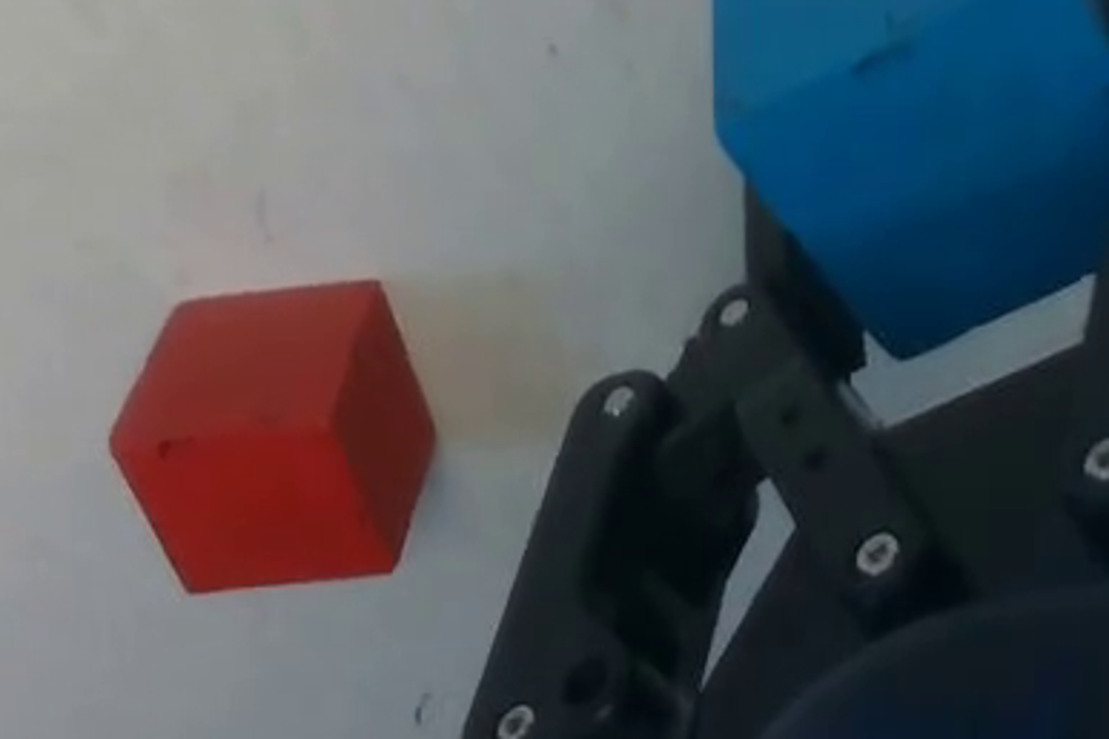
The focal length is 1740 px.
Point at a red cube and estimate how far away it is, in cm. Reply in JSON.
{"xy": [276, 433], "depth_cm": 36.7}
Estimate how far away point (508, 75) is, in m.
0.367
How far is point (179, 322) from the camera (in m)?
0.404
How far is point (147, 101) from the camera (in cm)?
37.6
